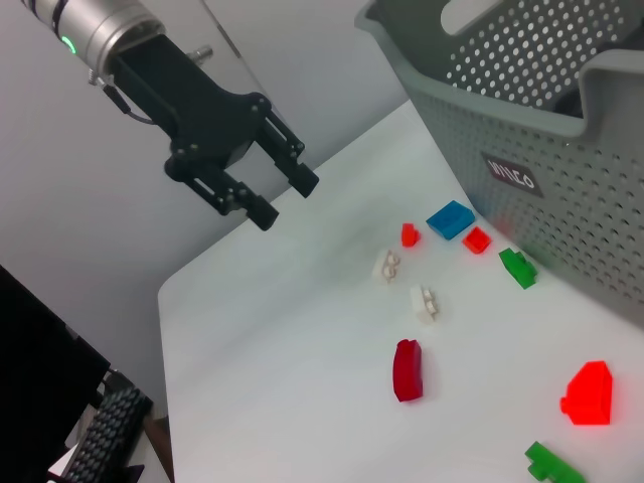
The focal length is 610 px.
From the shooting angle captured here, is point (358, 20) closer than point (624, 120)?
No

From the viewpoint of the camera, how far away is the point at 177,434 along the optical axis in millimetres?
539

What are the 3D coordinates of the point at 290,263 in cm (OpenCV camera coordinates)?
(-4.0, 2.1, 65.6)

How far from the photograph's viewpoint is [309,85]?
80.4cm

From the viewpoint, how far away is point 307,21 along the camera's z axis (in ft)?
2.526

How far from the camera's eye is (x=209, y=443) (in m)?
0.504

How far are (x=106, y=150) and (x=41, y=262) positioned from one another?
175 millimetres

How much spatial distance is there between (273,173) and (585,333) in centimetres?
53.9

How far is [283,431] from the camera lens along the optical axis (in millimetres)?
465

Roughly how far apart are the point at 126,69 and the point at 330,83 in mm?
431

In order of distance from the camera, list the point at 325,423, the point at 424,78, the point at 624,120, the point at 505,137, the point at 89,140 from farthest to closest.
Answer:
the point at 89,140 → the point at 325,423 → the point at 424,78 → the point at 505,137 → the point at 624,120

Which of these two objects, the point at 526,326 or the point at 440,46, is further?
the point at 440,46

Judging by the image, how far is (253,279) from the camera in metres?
0.677

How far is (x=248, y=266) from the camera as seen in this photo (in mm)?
707

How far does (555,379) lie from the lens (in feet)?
1.187

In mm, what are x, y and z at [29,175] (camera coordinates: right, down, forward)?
(-362, -83, 748)

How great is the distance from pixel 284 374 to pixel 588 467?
0.867 ft

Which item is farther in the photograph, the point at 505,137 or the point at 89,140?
the point at 89,140

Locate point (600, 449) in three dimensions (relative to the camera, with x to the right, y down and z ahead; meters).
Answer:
(0.140, 0.106, 0.316)

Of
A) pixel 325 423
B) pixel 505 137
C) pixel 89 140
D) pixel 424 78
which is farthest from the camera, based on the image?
pixel 89 140

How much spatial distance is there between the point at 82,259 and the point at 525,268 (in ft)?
1.968

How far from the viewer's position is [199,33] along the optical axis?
29.12 inches

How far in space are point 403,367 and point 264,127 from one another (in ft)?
0.646
